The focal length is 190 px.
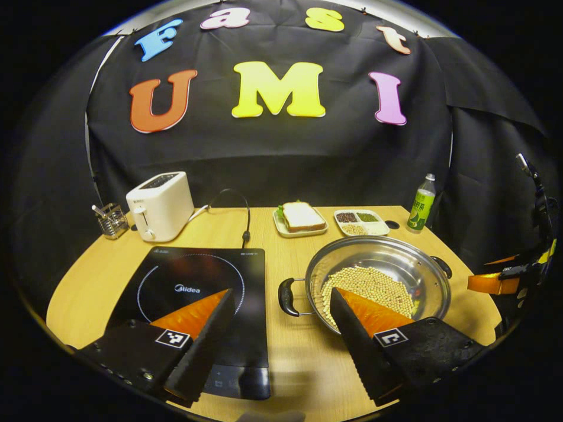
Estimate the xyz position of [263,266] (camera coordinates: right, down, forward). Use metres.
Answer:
(-0.032, 0.113, 0.324)

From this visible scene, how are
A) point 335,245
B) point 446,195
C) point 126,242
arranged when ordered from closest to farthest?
point 335,245
point 126,242
point 446,195

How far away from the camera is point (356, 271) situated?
315mm

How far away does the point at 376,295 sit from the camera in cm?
25.9

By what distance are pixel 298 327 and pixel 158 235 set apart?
40.7cm

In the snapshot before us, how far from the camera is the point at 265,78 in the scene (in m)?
0.51

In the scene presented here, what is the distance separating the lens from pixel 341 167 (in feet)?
2.23

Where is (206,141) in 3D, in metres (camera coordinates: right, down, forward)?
(-0.269, -0.282, 0.594)

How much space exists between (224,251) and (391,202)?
72.6 cm

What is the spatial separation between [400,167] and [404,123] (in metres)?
0.22

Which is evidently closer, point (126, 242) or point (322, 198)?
point (126, 242)

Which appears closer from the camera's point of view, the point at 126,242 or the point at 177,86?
the point at 126,242

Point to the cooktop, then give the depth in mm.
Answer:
[193,293], 245 mm

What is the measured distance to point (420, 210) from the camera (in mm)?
412

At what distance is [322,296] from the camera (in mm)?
261

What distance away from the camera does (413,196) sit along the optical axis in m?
0.69

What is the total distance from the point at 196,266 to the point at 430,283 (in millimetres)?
426

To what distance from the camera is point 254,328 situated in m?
0.20
